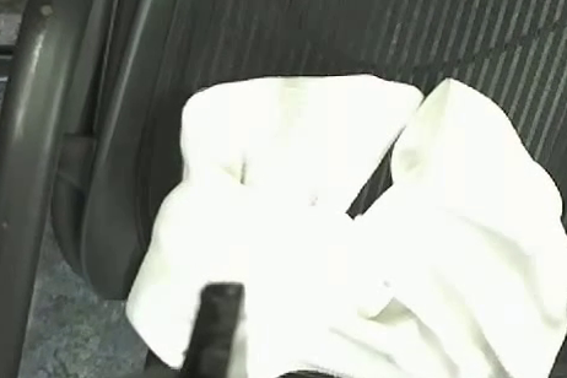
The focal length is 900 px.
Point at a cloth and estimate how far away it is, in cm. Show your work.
Pixel: (409, 296)
Opposite edges: (337, 377), (386, 81)
Size in pixels = √((386 - 337)² + (377 - 81)²) = 300 px
Real size ≈ 22.5 cm
Distance = focal length · real size / size in pixels = 900 · 22.5 / 300 = 67.5 cm
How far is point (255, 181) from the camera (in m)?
0.662
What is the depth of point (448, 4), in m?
0.667
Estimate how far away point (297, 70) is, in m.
0.667
